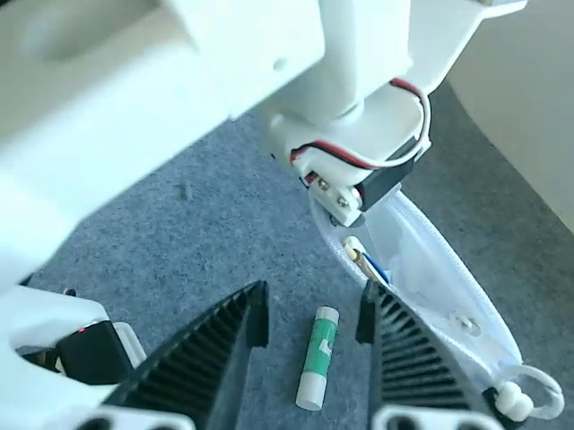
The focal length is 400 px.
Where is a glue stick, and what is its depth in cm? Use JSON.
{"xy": [316, 356], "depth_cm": 31.8}
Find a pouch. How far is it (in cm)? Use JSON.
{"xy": [430, 277], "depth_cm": 18.5}
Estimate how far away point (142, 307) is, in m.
0.34
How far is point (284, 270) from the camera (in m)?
0.39
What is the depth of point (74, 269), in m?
0.35
